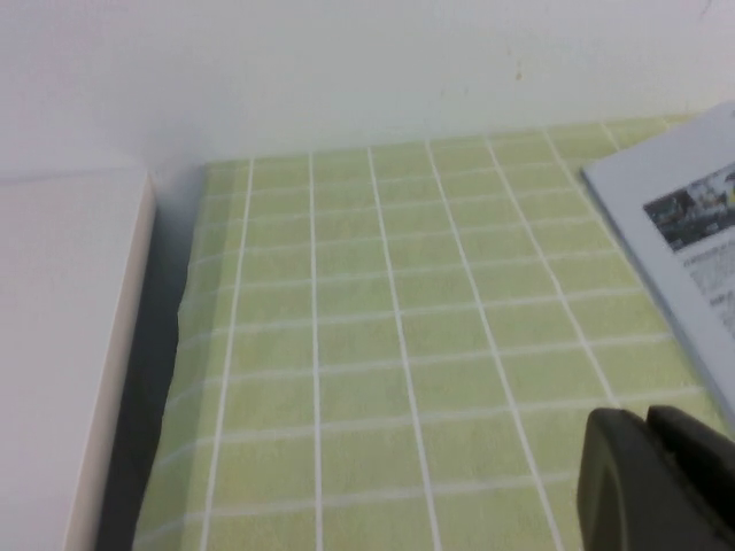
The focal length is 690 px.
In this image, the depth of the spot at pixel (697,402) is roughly 14.3 in.
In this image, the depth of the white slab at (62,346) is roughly 17.2 in.
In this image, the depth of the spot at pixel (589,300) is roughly 17.1 in.
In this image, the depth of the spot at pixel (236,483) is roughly 13.4 in.
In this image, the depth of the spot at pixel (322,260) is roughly 19.2 in.
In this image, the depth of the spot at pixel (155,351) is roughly 28.4 in.
